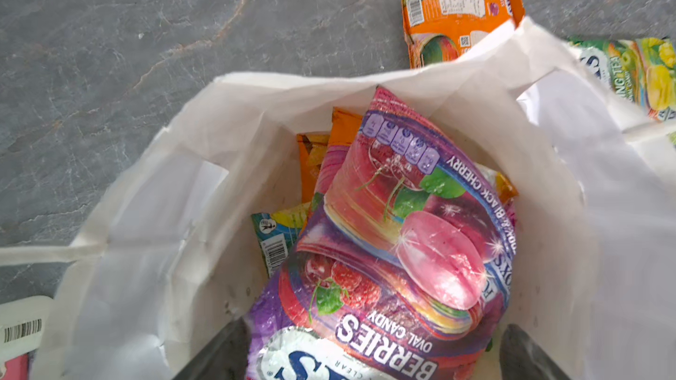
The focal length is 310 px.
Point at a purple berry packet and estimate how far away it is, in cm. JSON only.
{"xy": [352, 347], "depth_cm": 14.2}
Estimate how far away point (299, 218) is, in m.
0.216
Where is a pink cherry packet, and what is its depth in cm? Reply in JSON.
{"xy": [416, 221], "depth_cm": 15.2}
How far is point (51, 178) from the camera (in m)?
0.358
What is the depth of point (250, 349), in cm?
14.2
